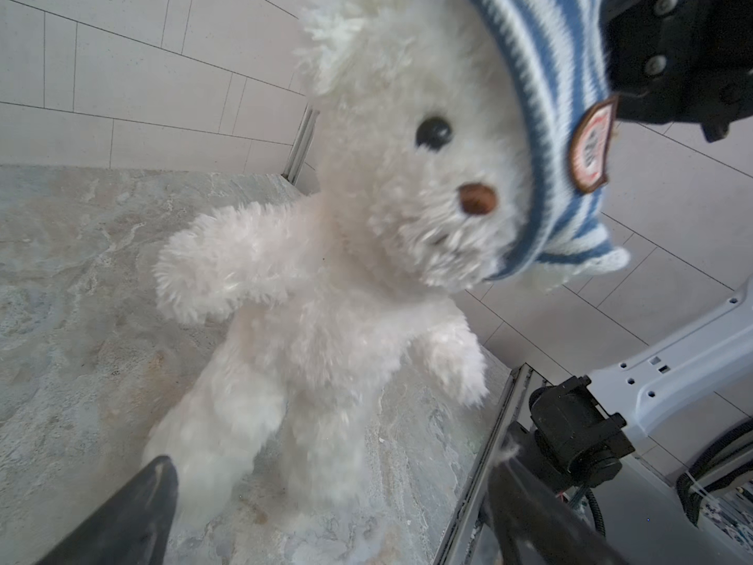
Query: what correction lines the end effector up with the teddy bear at (453, 63)? horizontal and vertical
A rough figure will do.
Result: 4 centimeters to the right, 9 centimeters up
Query: After going 10 centimeters forward, am I still short of the teddy bear at (453, 63)?
Result: No
